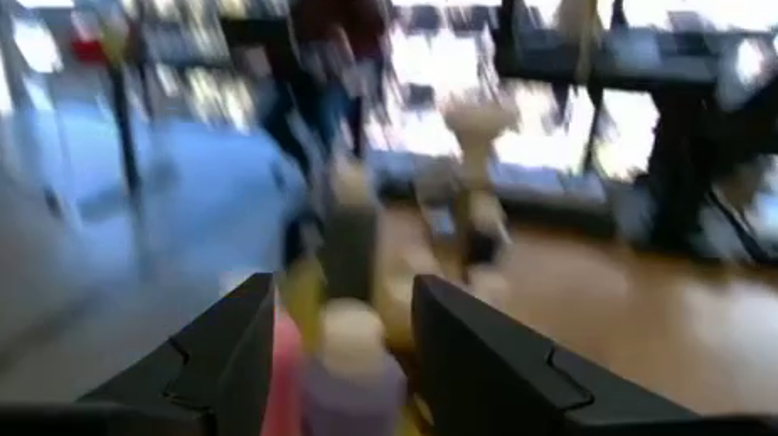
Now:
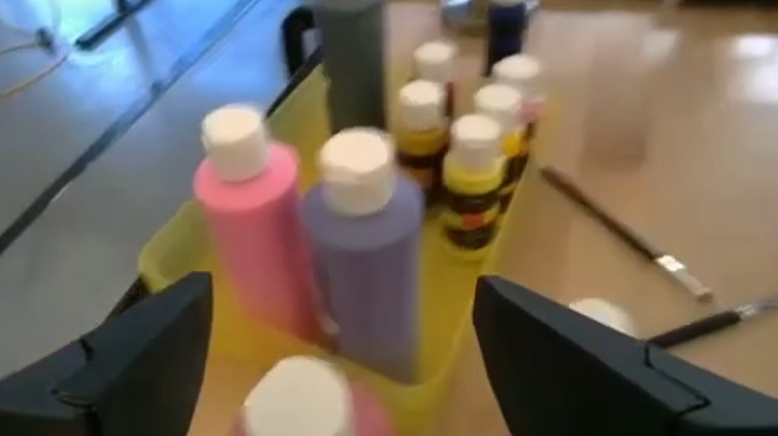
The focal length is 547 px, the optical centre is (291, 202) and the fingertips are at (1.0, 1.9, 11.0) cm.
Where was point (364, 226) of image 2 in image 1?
[352, 392]
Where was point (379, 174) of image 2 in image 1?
[371, 341]
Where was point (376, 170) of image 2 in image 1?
[368, 337]
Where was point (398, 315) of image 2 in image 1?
out of view
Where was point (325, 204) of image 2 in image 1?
[321, 364]
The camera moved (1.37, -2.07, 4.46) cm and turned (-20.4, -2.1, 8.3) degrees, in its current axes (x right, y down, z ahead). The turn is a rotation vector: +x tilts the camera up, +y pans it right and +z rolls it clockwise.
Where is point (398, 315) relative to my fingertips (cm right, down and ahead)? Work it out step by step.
Match in image 1: out of view, so can't triangulate
Depth ≈ 24.4 cm
Right of the camera = (x - centre x) * depth / focal length = (398 - 291) * 24.4 / 547 = 4.8 cm
Down from the camera = (y - centre y) * depth / focal length = (315 - 202) * 24.4 / 547 = 5.0 cm
Offset = (right, down, depth) - fingertips = (4.8, 5.0, 24.4) - (1.0, 1.9, 11.0) = (3.8, 3.1, 13.4) cm
If I closed now, would that point be between the fingertips? no
